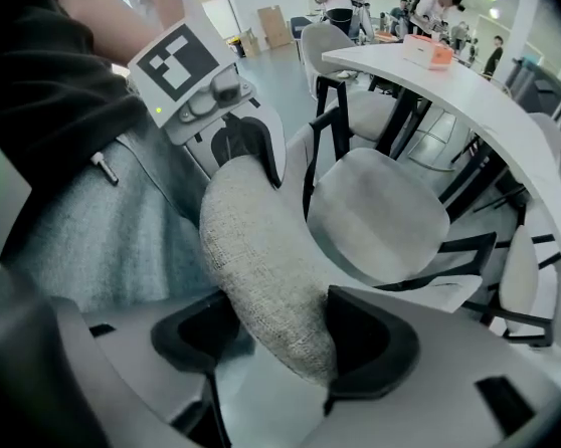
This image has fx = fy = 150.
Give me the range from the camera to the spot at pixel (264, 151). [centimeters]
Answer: 17.2 centimeters
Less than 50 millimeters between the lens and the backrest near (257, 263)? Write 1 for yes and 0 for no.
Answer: 0
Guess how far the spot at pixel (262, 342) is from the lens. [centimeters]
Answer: 7.0 centimeters
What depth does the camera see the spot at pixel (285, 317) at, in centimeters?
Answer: 7.2 centimeters
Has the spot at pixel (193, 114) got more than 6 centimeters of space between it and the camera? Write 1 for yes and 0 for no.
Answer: 1
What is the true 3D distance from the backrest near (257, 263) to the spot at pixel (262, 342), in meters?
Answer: 0.044 meters
